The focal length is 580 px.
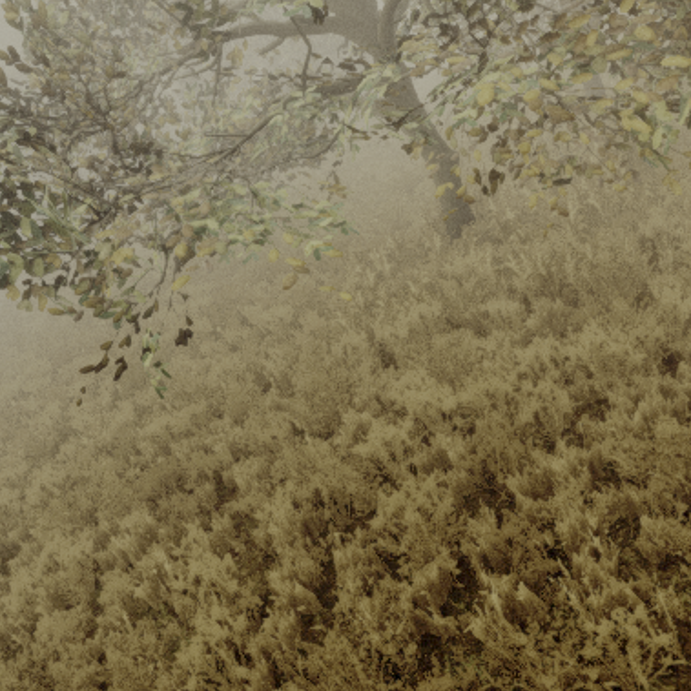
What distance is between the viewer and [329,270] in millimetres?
11930

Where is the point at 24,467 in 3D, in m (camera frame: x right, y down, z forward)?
(-4.84, 1.82, 8.51)

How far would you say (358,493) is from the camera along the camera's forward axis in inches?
228

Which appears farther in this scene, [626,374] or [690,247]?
[690,247]

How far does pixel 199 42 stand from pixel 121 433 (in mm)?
5445

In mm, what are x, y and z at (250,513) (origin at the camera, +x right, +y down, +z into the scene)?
(-1027, 1706, 6297)

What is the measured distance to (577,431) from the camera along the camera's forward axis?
584 cm

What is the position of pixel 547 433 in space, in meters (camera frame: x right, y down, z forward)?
(1.85, 0.77, 6.01)

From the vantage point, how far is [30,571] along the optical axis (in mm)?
6255

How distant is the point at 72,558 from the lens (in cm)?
644

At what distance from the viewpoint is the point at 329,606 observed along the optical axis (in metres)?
5.22

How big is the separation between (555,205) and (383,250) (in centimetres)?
444

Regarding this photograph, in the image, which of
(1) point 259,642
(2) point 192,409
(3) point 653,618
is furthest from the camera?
(2) point 192,409

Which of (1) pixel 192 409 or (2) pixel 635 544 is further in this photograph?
(1) pixel 192 409

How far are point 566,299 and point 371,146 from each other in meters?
13.8

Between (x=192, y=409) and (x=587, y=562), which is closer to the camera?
(x=587, y=562)

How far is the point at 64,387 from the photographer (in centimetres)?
1130

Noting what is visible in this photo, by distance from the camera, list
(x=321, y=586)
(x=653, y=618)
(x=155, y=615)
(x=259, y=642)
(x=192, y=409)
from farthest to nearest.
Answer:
(x=192, y=409) → (x=155, y=615) → (x=321, y=586) → (x=259, y=642) → (x=653, y=618)

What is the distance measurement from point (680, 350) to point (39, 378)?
38.4 feet

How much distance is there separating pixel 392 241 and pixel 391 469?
526 cm

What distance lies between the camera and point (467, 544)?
15.7 feet

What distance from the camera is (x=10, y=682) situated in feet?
16.3

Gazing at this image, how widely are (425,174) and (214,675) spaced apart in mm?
11837
